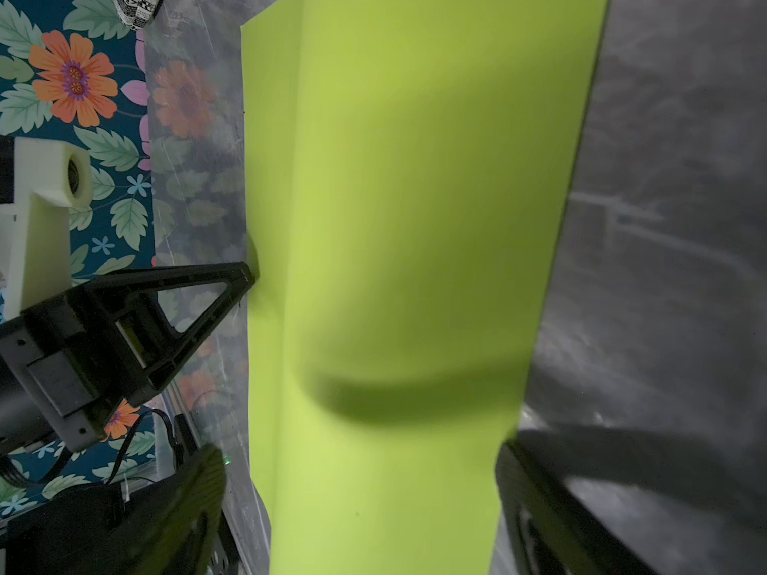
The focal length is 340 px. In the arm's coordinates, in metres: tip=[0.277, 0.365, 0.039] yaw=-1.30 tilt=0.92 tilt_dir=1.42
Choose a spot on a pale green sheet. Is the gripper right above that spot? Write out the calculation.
Pale green sheet: pixel (415, 82)
Where the gripper would land: (415, 427)
Gap right in the image ≈ 0.003 m
Gap up in the image ≈ 0.098 m
Image right, in the arm's axes = (cos(yaw), sin(yaw)) = (cos(-1.30), sin(-1.30)) = (0.267, -0.964)
Image up, in the arm's axes = (-sin(yaw), cos(yaw)) = (0.964, 0.267)
Move = gap right * image right + gap up * image up = 0.003 * (0.267, -0.964) + 0.098 * (0.964, 0.267) = (0.095, 0.023) m
Target = tip + move = (0.277, 0.365) + (0.095, 0.023) = (0.372, 0.388) m
Distance to move = sqrt(0.095^2 + 0.023^2) = 0.098 m
Lined up (within 0.02 m)? 0.098 >= 0.02, so no
